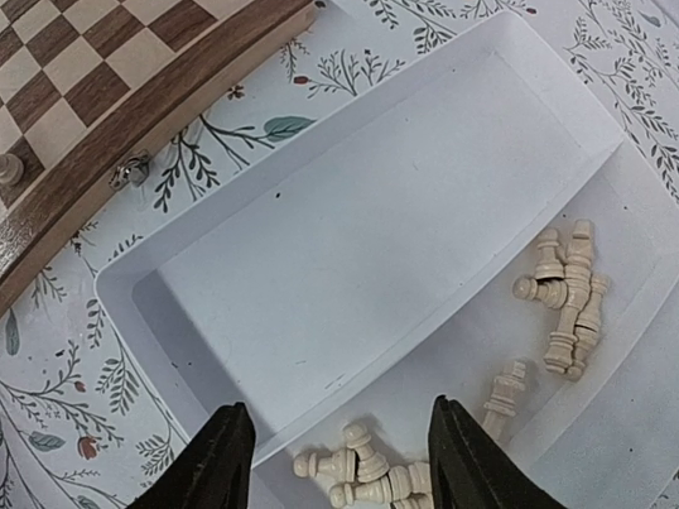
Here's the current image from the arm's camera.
Prompt: L/R offset to the board seen at (x=82, y=57) from the tips? A rough figure will do. Reply in plain English.
Response: About 14 cm left, I think.

Prompt: Approach-axis distance from fingertips to the board seen at (x=82, y=57), please. A rough figure will do. Reply in plain English.
Response: About 16 cm.

Prompt: Tell me the sideways offset of the white tray seen at (x=287, y=288) relative to the end effector. A rough figure will do. Reply in plain English.
Response: Close to 2 cm left.

Prompt: How far ahead of your fingertips is the pale pawn seen at (x=374, y=465), counting only the way the gripper faces? A rough figure will do. Reply in plain English.
Response: 4 cm more.

Prompt: What planar move lines the claw up with the pale pawn seen at (x=374, y=465), no forward motion? A rough figure will do. Reply in plain English.
Response: Correction is 2 cm right and 9 cm down.

Prompt: Looking down the gripper's axis, how far ahead of the tips is the white tray seen at (x=287, y=288)? A rough figure will do. Reply in plain English.
Response: Approx. 10 cm.

Prompt: Determine the vertical component, in the gripper camera image, of the board seen at (x=82, y=57)'s offset from the gripper's pointing line. A rough figure will do. Reply in plain English.
Response: Roughly 7 cm up.

